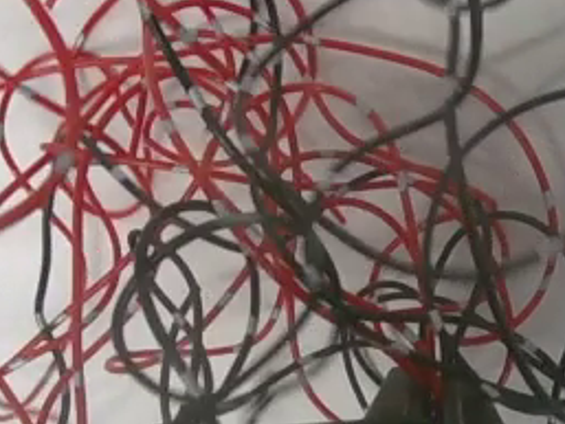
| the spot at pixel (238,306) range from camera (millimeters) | 195 |
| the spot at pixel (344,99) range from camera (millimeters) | 165 |
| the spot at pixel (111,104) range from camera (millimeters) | 198 |
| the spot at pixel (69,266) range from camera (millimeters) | 224 |
